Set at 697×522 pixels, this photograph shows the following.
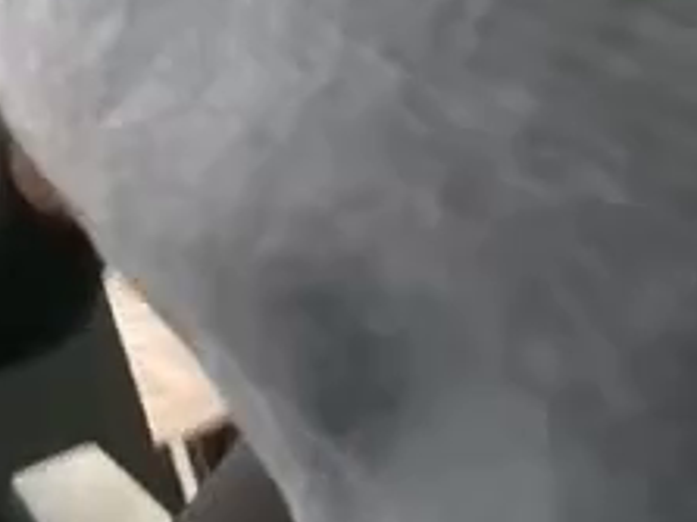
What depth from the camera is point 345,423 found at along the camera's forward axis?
6.2cm

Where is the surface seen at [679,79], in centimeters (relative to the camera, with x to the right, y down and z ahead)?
(1.6, -0.9, 5.4)

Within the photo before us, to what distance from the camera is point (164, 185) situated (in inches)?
2.52

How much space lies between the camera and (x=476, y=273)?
0.186ft

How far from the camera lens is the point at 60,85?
0.224 ft

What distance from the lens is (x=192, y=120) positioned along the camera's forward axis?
0.206ft

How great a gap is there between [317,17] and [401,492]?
2.8cm

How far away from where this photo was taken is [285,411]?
0.211 ft

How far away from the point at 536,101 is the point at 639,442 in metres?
0.02

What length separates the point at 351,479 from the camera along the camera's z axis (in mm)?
62

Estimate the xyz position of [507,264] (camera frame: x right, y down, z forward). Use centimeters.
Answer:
(0.8, 0.0, 5.6)

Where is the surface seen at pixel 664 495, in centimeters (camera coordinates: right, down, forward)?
(1.5, 1.2, 5.3)

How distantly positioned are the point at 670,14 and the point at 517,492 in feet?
0.09

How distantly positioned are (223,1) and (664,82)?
0.083ft

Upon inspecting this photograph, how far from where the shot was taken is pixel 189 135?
6.3 centimetres

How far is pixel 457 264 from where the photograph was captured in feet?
0.19
